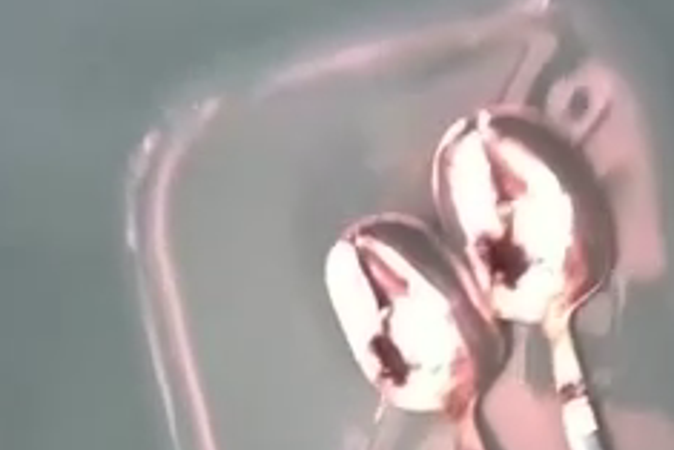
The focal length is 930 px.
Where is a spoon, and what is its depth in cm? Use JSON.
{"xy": [520, 202], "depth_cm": 20.1}
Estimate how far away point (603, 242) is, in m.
0.213
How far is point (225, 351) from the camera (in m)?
0.252
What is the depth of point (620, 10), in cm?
20.6
